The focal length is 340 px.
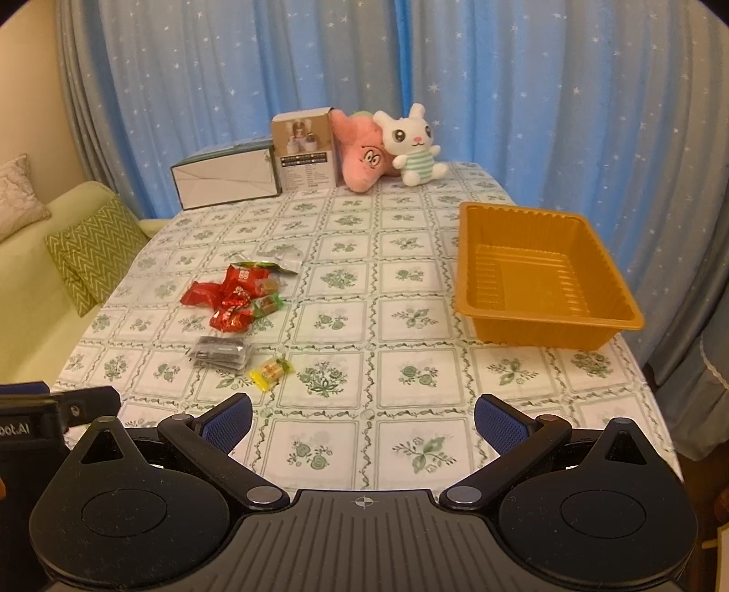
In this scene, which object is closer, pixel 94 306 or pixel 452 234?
pixel 452 234

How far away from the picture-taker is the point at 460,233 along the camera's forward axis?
0.431m

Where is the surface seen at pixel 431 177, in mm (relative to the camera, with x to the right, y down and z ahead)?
(155, -309, 716)

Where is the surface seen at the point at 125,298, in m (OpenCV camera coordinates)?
(-0.423, -0.031, 0.503)

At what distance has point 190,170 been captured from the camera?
70.2cm

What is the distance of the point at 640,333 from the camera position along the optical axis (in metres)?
0.985

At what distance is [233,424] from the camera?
4.17 inches

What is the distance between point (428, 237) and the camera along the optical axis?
545mm

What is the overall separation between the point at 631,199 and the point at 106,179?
7.109ft

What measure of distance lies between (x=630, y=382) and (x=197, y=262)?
0.676 meters

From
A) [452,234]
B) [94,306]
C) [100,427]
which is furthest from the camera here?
[94,306]

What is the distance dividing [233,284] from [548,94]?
0.918 meters

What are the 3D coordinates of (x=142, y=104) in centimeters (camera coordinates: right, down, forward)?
(-90.5, -86.6, 98.5)

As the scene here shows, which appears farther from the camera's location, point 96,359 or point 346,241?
point 346,241

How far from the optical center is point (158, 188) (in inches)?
49.32

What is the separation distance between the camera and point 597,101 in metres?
0.616

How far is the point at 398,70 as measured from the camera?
0.727 metres

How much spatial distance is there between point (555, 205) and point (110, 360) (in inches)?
44.93

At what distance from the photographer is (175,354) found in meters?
0.393

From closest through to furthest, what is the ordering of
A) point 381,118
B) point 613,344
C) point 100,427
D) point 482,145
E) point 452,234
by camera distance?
point 100,427
point 613,344
point 452,234
point 381,118
point 482,145

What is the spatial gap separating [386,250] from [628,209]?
0.900m

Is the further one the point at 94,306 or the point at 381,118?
the point at 94,306

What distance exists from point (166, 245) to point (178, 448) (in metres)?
0.697
